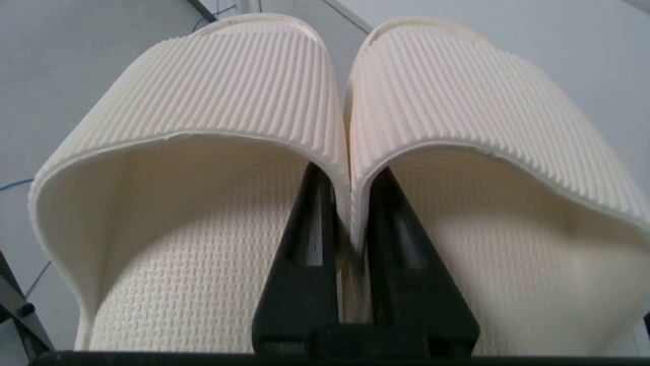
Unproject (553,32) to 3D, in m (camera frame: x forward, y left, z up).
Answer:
(0.464, -0.328, 0.212)

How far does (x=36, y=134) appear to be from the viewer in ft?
4.275

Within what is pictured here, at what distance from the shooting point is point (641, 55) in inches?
16.83

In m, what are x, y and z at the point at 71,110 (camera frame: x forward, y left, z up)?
(1.384, 1.058, 0.299)

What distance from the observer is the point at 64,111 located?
137.4cm

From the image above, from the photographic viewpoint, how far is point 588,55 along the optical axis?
1.442ft

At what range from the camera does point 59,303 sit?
1020 millimetres

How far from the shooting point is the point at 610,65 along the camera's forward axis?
0.430m

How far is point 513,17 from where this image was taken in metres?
0.473

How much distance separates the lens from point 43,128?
4.329 feet

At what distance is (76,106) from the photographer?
1.395 meters
